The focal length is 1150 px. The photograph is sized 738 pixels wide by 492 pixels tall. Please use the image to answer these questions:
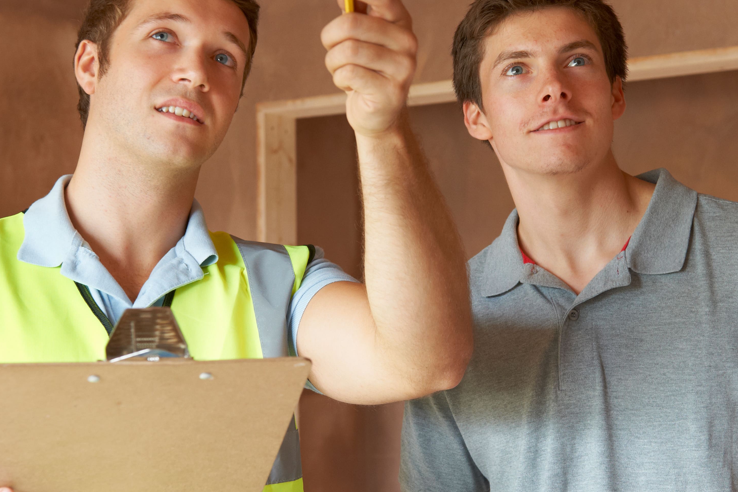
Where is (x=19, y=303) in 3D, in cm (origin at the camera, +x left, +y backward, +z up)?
(39, -130, -6)

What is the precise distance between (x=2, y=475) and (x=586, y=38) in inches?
42.3

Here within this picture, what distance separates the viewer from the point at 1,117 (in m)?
4.05

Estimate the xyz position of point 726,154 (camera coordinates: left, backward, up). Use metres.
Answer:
(-1.35, -4.30, 0.34)

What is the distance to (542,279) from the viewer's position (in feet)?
5.26

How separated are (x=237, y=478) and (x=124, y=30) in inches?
26.4

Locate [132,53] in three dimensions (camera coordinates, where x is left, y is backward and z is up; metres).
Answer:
(0.29, -1.44, 0.24)

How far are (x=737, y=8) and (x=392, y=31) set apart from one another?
98.7 inches

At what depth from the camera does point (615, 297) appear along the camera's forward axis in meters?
1.56

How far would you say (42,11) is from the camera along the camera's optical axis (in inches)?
166

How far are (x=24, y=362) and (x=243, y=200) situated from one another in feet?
10.3

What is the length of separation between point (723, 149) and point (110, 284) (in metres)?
3.40

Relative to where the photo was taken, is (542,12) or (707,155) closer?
(542,12)

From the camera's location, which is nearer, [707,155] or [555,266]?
[555,266]

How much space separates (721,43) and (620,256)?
1.98 m

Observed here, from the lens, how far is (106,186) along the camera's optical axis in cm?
143

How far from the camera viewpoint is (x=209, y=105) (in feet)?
4.58

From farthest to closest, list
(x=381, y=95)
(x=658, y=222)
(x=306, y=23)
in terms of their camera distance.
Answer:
(x=306, y=23)
(x=658, y=222)
(x=381, y=95)

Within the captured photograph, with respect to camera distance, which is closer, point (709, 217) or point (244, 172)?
point (709, 217)

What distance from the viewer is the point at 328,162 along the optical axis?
4.79m

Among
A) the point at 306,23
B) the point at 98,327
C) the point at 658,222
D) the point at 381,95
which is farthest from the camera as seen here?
the point at 306,23

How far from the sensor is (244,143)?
423 cm

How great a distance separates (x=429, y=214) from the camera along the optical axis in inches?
47.3
